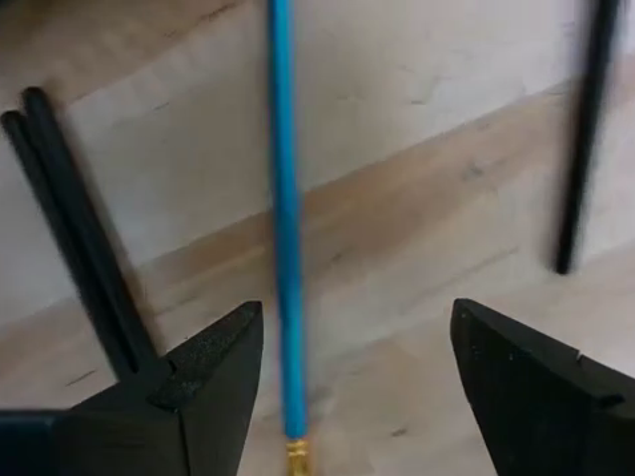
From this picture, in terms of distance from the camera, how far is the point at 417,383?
0.125m

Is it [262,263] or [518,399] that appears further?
[262,263]

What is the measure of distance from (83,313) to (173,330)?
0.086ft

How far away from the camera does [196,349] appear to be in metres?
0.077

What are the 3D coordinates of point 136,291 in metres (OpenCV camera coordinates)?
(-0.050, 0.015, 0.120)

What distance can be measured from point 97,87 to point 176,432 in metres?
0.085

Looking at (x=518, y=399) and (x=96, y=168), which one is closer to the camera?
(x=518, y=399)

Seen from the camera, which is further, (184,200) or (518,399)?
(184,200)

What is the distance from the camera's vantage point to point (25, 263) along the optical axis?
11.8cm

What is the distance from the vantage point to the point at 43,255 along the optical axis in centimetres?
11.7

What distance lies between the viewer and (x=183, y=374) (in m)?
0.068

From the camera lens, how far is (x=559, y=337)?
0.119 m

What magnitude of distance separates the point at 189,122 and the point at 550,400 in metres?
0.095

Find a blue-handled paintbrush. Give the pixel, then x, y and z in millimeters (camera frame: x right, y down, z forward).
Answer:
(284, 225), at (-9, -3, 111)

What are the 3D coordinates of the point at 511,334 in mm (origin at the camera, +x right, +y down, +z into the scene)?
(37, 19, 82)

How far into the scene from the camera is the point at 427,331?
0.394ft

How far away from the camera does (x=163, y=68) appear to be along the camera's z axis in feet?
0.334

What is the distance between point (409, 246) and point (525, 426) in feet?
0.166
